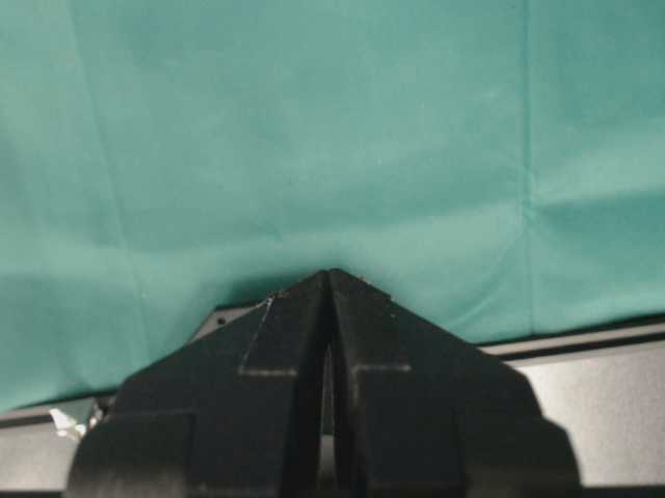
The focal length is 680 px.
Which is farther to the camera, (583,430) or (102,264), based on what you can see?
(583,430)

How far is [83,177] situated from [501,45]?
0.809ft

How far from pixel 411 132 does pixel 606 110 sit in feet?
0.375

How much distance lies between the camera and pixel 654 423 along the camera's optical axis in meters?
0.479

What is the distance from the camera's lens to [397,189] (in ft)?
1.314

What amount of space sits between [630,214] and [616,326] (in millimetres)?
77

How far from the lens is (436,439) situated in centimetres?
7.6

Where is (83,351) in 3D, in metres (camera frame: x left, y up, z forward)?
(0.153, -0.058, 0.421)

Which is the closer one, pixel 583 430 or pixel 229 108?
pixel 229 108

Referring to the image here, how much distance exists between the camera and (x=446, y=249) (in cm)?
41.6

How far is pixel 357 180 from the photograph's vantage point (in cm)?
39.7

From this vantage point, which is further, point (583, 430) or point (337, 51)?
point (583, 430)

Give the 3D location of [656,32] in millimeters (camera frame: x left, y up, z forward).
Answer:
(-184, 127, 379)

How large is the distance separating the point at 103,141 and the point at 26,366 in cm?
15.3

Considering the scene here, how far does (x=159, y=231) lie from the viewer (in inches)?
15.71

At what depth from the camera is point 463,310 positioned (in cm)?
43.2

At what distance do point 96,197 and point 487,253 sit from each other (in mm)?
237

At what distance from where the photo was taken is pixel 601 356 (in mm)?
445

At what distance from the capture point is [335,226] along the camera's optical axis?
40.6cm

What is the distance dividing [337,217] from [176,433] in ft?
1.086

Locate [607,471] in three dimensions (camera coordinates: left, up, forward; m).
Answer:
(-0.203, -0.155, 0.491)
